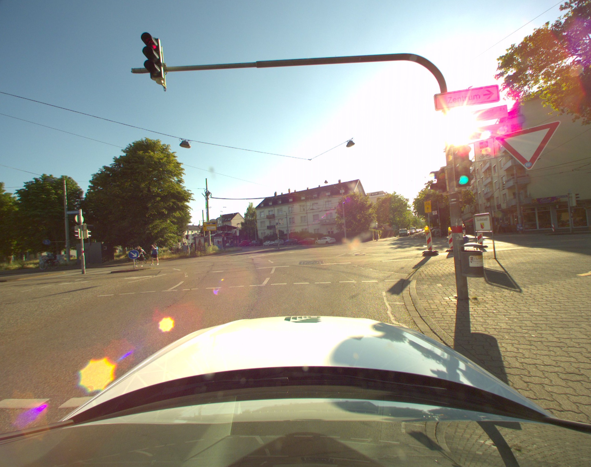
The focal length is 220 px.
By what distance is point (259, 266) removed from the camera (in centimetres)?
1122

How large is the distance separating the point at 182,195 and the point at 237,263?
20.9m

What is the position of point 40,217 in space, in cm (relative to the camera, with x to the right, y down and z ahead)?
(-3761, -214, 3213)

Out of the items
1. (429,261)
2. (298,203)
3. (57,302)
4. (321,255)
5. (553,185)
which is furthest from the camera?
(298,203)

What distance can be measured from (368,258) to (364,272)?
13.6ft

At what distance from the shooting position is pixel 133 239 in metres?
27.3

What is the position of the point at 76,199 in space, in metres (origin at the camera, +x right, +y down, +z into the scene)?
(-35.76, -5.22, 35.51)

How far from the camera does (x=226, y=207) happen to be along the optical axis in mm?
30963

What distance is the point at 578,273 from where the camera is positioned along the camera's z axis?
5.57 m

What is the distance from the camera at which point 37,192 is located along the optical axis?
31211mm

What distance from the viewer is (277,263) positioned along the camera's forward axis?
1207cm

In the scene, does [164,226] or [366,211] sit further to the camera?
[366,211]

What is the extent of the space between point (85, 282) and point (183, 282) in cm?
655

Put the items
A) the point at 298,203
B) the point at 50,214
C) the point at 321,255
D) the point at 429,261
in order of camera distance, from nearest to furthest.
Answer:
1. the point at 429,261
2. the point at 321,255
3. the point at 50,214
4. the point at 298,203

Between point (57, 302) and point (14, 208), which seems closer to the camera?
point (57, 302)

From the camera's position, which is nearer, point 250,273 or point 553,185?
point 250,273

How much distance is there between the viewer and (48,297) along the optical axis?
25.6ft

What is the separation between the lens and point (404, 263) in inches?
385

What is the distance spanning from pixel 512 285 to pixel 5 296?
55.8 ft

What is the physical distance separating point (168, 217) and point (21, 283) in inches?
719

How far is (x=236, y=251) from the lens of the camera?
33456 millimetres

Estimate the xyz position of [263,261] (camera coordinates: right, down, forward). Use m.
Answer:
(-2.18, 1.77, 13.31)

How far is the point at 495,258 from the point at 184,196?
31.8 meters
